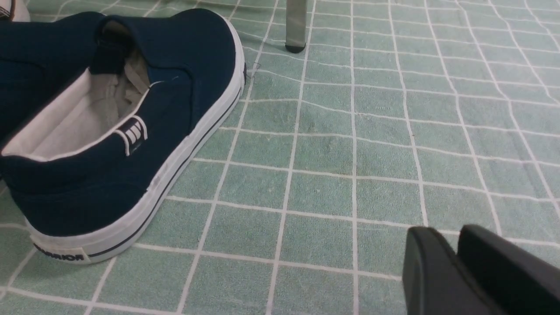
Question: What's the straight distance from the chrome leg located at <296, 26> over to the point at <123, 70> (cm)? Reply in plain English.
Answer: The chrome leg located at <296, 26> and the point at <123, 70> sit about 18.1 centimeters from each other.

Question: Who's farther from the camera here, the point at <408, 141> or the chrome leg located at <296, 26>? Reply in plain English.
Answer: From the camera's viewpoint, the farther of the point at <408, 141> and the chrome leg located at <296, 26> is the chrome leg located at <296, 26>.

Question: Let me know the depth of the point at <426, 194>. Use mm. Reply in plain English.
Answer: The camera is separated from the point at <426, 194> by 287 millimeters.

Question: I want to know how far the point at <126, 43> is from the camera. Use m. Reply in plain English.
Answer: The estimated depth of the point at <126, 43> from the camera is 0.283 meters.

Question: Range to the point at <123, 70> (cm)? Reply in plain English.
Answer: The point at <123, 70> has a depth from the camera of 30.5 centimeters.

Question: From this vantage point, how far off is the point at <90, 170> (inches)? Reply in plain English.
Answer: The z-distance from the camera to the point at <90, 170> is 8.1 inches.

